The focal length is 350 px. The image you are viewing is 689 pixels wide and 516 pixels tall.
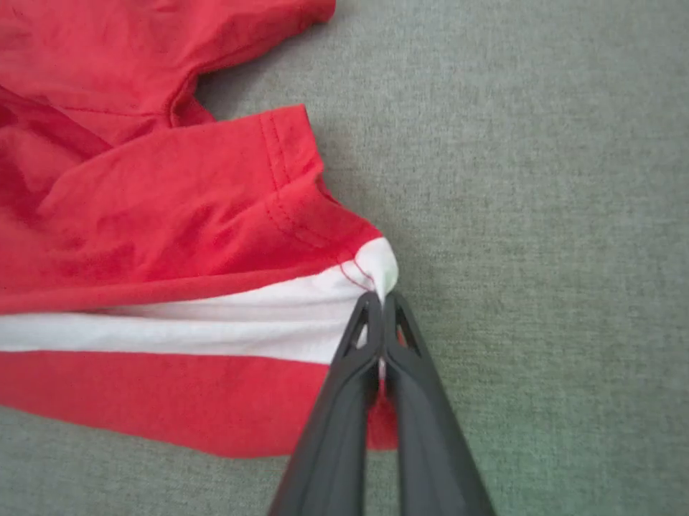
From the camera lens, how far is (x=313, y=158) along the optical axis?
0.463ft

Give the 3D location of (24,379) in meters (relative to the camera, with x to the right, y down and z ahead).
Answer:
(-0.126, 0.048, 0.146)

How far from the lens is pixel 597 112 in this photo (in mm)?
141

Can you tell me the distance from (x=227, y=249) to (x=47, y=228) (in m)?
0.084

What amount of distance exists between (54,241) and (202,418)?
0.096 meters

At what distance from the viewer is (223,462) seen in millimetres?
125

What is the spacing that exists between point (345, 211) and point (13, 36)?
0.203m

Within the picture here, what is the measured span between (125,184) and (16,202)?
55 mm

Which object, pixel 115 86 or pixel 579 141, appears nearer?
pixel 579 141

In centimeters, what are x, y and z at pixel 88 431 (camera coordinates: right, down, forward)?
(-9.9, 6.8, 14.1)

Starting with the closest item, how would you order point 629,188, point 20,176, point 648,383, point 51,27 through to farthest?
point 648,383
point 629,188
point 20,176
point 51,27

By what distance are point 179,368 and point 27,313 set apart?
0.067 m

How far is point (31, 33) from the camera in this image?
0.630 ft

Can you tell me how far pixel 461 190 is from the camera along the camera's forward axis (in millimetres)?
139

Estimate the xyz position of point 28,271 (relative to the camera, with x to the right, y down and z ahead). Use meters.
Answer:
(-0.127, 0.006, 0.153)

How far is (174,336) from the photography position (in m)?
0.135

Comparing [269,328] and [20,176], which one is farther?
[20,176]

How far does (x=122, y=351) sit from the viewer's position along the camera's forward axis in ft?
0.458

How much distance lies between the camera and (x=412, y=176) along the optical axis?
0.146 meters

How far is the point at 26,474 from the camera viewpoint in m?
0.138

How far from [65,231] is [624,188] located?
0.732 ft

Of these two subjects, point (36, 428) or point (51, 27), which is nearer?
point (36, 428)

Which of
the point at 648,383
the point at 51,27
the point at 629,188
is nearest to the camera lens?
the point at 648,383
